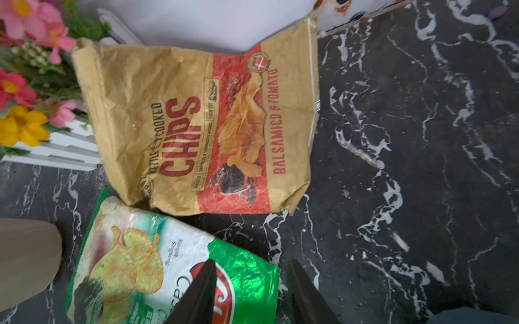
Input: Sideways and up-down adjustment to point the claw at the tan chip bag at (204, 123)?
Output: 7.1 cm to the left; 2.1 cm up
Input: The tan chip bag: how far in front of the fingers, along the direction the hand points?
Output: 19.6 cm
